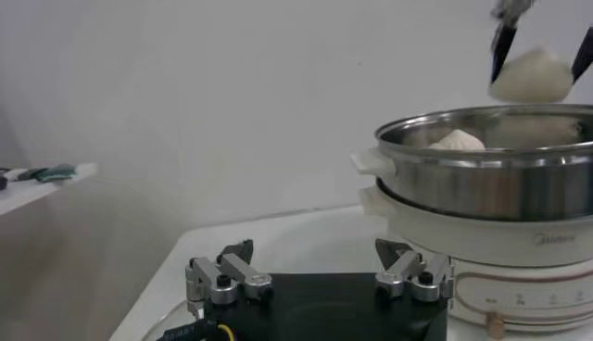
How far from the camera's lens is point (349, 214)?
2.311 feet

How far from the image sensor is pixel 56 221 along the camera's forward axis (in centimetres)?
73.5

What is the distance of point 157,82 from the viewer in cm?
65.2

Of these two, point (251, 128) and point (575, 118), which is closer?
point (575, 118)

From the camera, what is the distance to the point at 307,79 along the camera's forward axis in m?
0.66

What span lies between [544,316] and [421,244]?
14.0 centimetres

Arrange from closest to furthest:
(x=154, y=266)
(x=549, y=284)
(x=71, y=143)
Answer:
(x=549, y=284)
(x=71, y=143)
(x=154, y=266)

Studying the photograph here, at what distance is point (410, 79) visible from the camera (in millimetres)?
670

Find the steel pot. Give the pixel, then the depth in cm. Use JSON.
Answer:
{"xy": [491, 181], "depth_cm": 29.2}

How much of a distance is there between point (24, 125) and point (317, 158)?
655 mm

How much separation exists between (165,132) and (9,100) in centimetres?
32.8

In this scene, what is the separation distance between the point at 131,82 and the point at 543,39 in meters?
0.90

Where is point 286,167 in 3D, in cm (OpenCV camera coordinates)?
(-3.0, -1.5, 72.1)

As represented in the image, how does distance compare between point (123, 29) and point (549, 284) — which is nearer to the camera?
point (549, 284)

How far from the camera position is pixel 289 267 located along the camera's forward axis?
538 mm

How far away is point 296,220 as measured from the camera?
71.6cm

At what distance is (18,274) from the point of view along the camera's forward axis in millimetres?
771

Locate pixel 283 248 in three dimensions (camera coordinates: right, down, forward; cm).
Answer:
(-3.2, 14.9, 60.4)
